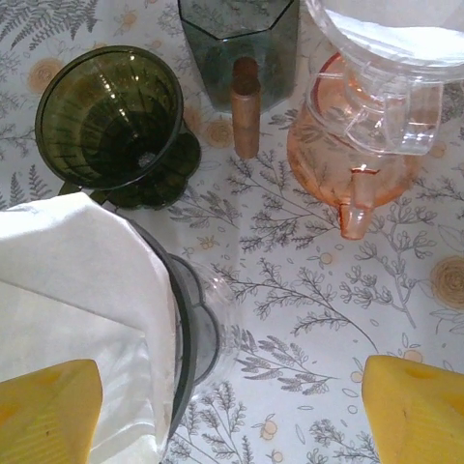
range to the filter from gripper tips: 94 mm.
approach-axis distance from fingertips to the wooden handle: 179 mm.
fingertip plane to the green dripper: 244 mm.
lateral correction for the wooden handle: Right: 12 mm.
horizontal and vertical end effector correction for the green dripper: Left: 90 mm / up: 28 mm.
